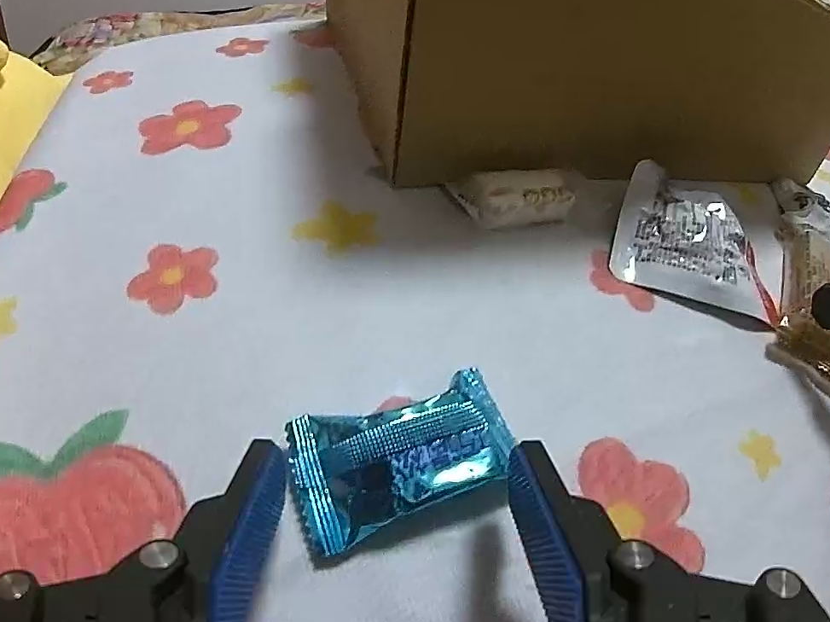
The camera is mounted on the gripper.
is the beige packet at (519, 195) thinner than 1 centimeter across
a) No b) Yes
a

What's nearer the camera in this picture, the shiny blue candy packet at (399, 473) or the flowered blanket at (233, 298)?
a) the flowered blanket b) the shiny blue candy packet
b

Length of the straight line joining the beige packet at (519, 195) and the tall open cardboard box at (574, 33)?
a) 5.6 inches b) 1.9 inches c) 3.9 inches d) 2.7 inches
d

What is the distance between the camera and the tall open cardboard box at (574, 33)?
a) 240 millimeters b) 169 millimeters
b

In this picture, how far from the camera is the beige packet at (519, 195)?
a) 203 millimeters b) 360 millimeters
a

